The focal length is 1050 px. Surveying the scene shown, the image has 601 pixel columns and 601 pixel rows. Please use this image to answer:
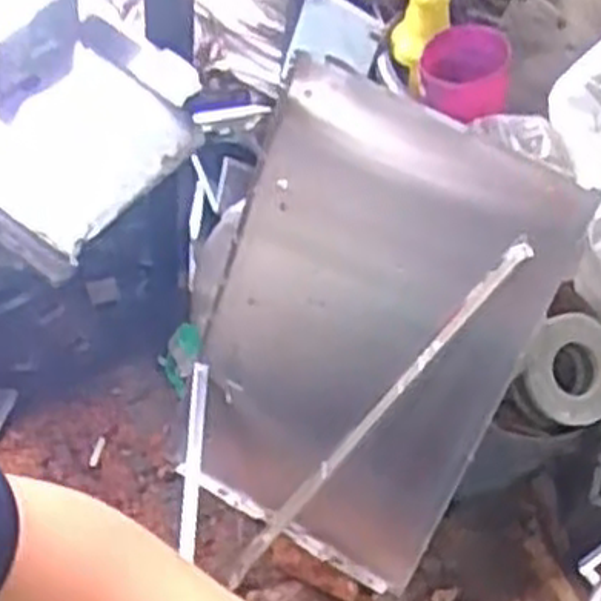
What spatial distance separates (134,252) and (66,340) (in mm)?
118

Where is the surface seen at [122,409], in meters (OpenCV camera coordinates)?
(-0.186, 0.114, 1.089)

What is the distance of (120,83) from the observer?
2.744ft

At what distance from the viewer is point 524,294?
0.880 meters

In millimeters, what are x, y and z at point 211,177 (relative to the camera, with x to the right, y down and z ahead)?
(-91, -123, 1090)

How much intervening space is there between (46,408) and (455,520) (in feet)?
1.434

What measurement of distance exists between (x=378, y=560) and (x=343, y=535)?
42 millimetres

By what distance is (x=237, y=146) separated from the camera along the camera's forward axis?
3.748ft

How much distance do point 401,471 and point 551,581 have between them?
7.28 inches

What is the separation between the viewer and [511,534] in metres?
1.018

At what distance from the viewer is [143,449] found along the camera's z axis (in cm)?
106.7

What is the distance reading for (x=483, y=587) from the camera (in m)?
0.985

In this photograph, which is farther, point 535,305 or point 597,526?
point 597,526

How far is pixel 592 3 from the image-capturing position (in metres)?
1.157

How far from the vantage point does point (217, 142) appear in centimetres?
113.6

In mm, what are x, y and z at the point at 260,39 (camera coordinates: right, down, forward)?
(-48, -305, 1286)

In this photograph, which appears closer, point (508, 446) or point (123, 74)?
point (123, 74)

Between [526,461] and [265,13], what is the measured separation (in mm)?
600

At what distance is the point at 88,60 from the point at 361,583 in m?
0.519

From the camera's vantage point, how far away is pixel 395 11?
112.1cm
